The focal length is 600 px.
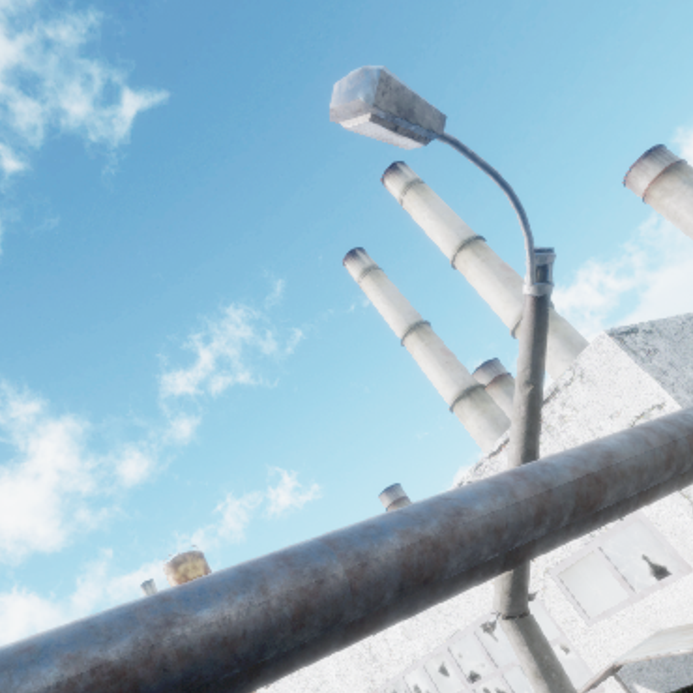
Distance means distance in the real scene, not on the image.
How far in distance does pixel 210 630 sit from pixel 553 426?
11016 millimetres

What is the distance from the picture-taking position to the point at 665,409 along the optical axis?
11171mm

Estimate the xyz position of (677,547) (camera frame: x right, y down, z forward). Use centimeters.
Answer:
(578, 367, 1116)

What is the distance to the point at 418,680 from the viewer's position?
32.6m

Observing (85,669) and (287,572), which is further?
(287,572)

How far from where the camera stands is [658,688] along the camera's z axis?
38.0ft

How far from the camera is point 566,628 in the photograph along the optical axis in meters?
13.0

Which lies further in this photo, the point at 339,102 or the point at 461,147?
the point at 461,147

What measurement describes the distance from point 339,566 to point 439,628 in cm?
1424

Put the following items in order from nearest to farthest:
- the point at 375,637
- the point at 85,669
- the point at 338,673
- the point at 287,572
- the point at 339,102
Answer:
1. the point at 85,669
2. the point at 287,572
3. the point at 339,102
4. the point at 375,637
5. the point at 338,673

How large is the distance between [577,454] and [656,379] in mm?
6900

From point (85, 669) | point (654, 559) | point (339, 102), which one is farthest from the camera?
point (654, 559)

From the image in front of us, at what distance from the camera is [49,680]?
2472 mm

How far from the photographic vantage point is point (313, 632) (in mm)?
3387

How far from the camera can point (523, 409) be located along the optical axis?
21.4 feet

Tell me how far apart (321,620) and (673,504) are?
385 inches

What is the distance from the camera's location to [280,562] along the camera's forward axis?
3454 mm

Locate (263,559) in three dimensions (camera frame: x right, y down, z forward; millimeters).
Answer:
(-517, 1313, 3494)

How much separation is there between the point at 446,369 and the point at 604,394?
29.3 meters

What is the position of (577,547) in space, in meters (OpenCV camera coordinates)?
(4.68, 4.23, 12.64)

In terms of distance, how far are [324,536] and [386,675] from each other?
1704 cm

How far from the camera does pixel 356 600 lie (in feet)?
11.7

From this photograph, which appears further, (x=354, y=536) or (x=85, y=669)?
(x=354, y=536)
